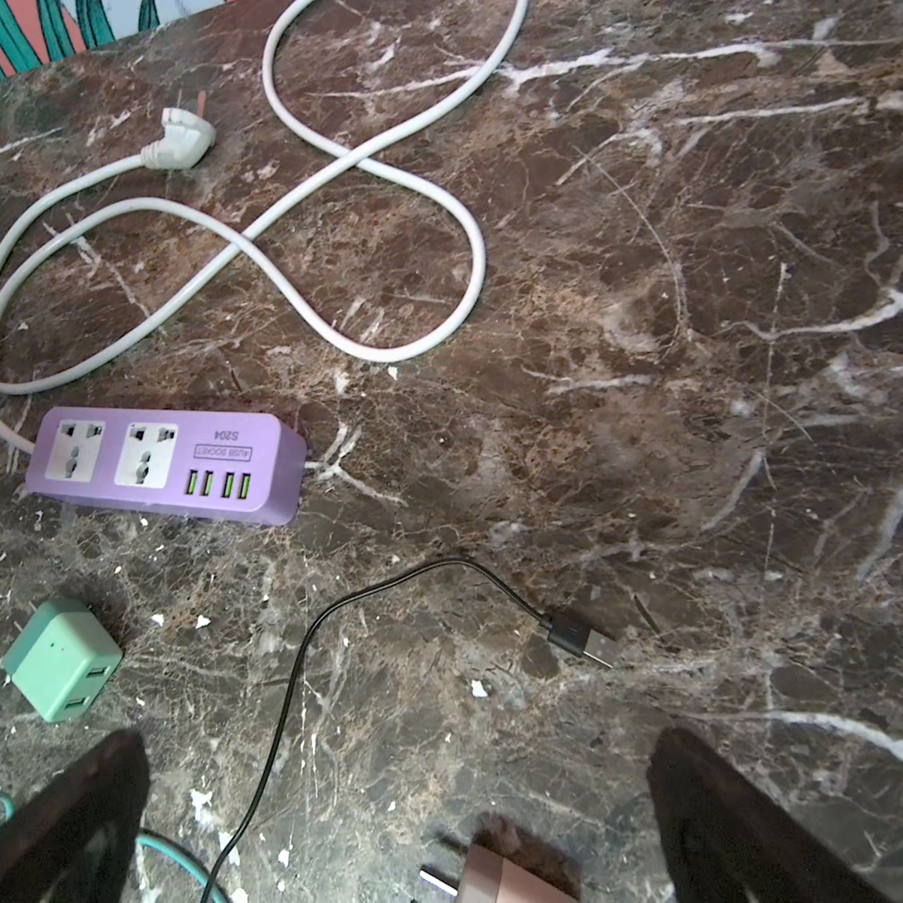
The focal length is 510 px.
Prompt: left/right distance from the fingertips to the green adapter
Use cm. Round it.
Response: The horizontal offset in the image from the tool tip to the green adapter is 17 centimeters left.

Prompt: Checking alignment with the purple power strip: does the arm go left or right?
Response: The purple power strip lies to the gripper's left.

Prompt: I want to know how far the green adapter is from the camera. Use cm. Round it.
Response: The distance from the camera to the green adapter comes out to 26 centimeters.

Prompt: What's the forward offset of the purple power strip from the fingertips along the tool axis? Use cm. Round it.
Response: Moving straight along its axis, the tool tip reaches the level of the purple power strip after 18 centimeters.

